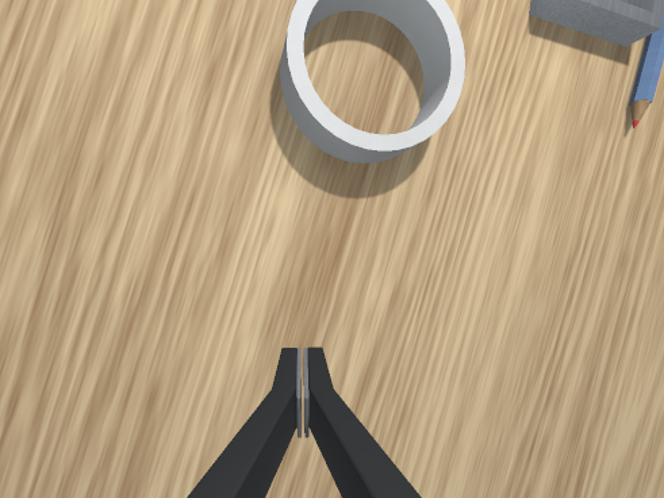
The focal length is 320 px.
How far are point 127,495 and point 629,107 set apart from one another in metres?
0.378

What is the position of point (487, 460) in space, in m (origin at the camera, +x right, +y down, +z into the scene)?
(0.094, 0.131, 0.209)

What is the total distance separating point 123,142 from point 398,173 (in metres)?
0.146

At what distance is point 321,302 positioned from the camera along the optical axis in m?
0.176

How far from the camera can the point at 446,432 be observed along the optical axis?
7.88 inches

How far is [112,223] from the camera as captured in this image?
0.145m

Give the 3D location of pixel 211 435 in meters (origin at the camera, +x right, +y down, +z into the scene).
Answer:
(-0.064, 0.097, 0.160)

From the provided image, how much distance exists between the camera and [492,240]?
0.680ft

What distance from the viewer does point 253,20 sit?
0.164m

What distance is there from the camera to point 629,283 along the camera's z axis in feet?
0.782

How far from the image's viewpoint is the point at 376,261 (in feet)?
0.609

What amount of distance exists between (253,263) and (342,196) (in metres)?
0.061

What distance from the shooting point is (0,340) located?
0.132 meters

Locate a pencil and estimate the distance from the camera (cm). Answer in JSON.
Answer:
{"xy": [656, 48], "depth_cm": 22.9}

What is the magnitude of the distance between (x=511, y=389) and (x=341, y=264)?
0.448 ft
